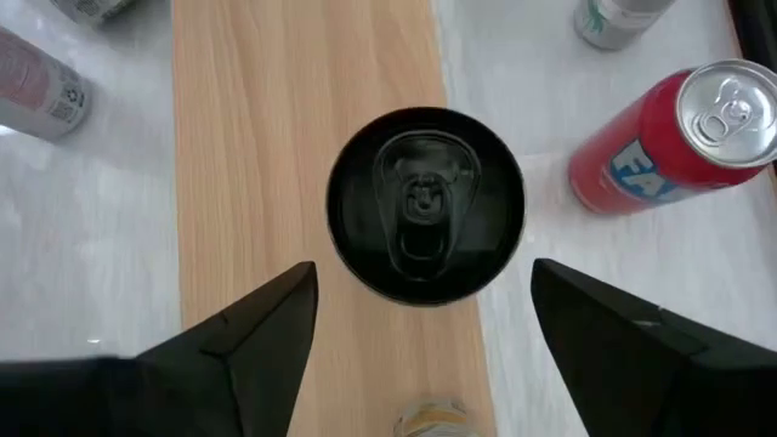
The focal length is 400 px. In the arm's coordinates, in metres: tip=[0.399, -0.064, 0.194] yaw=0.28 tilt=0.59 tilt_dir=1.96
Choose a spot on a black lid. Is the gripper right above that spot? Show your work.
Black lid: at (425, 194)
Where the gripper would land: (428, 284)
Error right in the image ≈ 0.000 m
Error up in the image ≈ 0.024 m
Image right, in the arm's axes = (cos(yaw), sin(yaw)) = (cos(0.28), sin(0.28)) = (0.961, 0.276)
Image up, in the arm's axes = (-sin(yaw), cos(yaw)) = (-0.276, 0.961)
Move = error right × image right + error up × image up = 0.000 × (0.961, 0.276) + 0.024 × (-0.276, 0.961) = (-0.007, 0.023) m
New position = tip + move = (0.399, -0.064) + (-0.007, 0.023) = (0.392, -0.041) m
Distance to move = √((-0.007)² + 0.023²) = 0.024 m
Lined up (within 0.02 m)? 0.024 ≥ 0.02, so no
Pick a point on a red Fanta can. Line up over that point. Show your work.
Red Fanta can: at (688, 141)
Where the gripper would land: (428, 284)
Error right in the image ≈ 0.128 m
Error up in the image ≈ 0.071 m
Image right, in the arm's axes = (cos(yaw), sin(yaw)) = (cos(0.28), sin(0.28)) = (0.961, 0.276)
Image up, in the arm's axes = (-sin(yaw), cos(yaw)) = (-0.276, 0.961)
Move = error right × image right + error up × image up = 0.128 × (0.961, 0.276) + 0.071 × (-0.276, 0.961) = (0.103, 0.104) m
New position = tip + move = (0.399, -0.064) + (0.103, 0.104) = (0.502, 0.040) m
Distance to move = √(0.103² + 0.104²) = 0.146 m
Lined up to begin with (within 0.02 m)? 0.146 ≥ 0.02, so no
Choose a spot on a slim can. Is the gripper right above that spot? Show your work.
Slim can: at (44, 90)
Where the gripper would land: (428, 284)
Error right in the image ≈ -0.278 m
Error up in the image ≈ 0.150 m
Image right, in the arm's axes = (cos(yaw), sin(yaw)) = (cos(0.28), sin(0.28)) = (0.961, 0.276)
Image up, in the arm's axes = (-sin(yaw), cos(yaw)) = (-0.276, 0.961)
Move = error right × image right + error up × image up = -0.278 × (0.961, 0.276) + 0.150 × (-0.276, 0.961) = (-0.309, 0.067) m
New position = tip + move = (0.399, -0.064) + (-0.309, 0.067) = (0.090, 0.003) m
Distance to move = √((-0.309)² + 0.067²) = 0.316 m
Lined up (within 0.02 m)? 0.316 ≥ 0.02, so no
